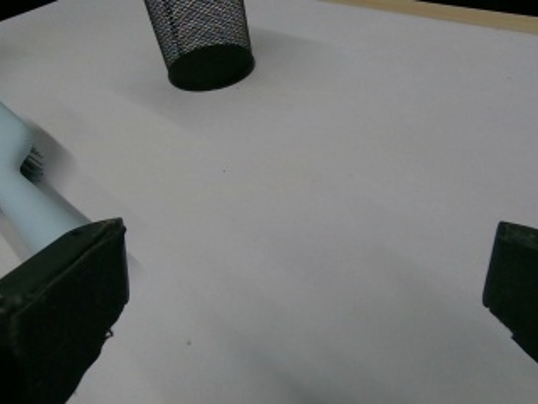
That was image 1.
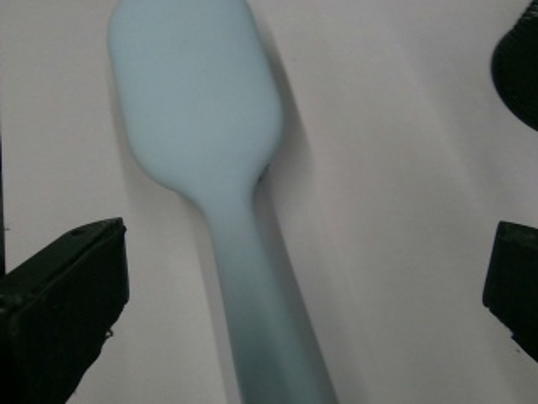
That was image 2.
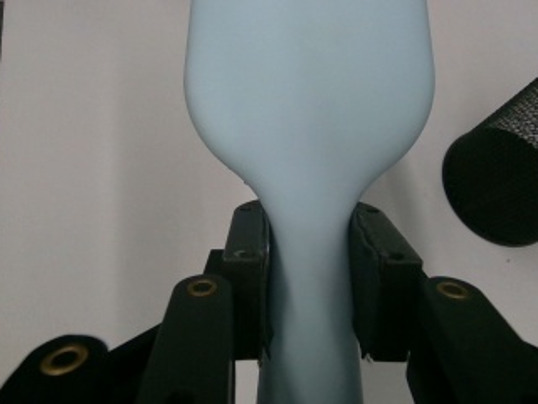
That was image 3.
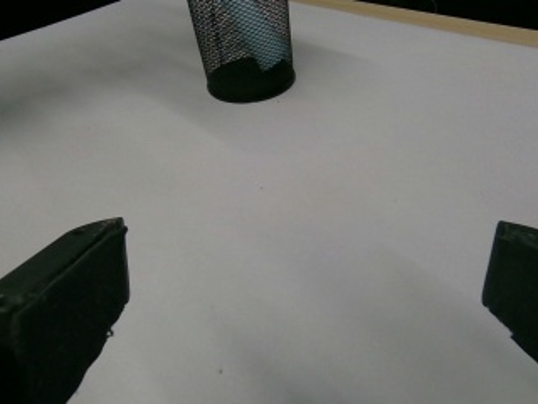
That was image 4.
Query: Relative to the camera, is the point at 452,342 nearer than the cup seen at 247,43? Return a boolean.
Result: True
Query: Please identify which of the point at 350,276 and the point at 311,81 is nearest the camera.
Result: The point at 350,276 is nearer.
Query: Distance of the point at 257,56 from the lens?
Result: It's about 0.296 meters away.
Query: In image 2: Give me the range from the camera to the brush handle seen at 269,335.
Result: It's 0.133 meters away.
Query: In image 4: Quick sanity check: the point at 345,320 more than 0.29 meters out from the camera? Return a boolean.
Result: False
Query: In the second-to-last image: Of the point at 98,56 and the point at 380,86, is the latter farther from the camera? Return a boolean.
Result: False
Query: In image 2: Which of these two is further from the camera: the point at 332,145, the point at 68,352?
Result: I think the point at 332,145.
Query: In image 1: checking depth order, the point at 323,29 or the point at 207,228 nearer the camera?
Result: The closer one is the point at 207,228.
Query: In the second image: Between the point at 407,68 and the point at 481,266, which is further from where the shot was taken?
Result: The point at 407,68 lies farther out.
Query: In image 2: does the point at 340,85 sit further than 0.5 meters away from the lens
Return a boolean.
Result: False
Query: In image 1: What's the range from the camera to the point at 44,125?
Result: Looks like 0.315 meters.
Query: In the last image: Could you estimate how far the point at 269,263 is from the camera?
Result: 0.195 meters.
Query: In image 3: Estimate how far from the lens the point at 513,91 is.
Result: The point at 513,91 sits about 0.269 meters away.
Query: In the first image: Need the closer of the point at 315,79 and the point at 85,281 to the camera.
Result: The point at 85,281, it seems.
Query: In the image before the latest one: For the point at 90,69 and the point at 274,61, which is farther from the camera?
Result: The point at 90,69 is further.
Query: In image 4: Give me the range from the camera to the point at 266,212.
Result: Depth: 0.220 meters.
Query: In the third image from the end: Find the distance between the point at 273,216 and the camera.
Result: The point at 273,216 sits about 0.180 meters away.
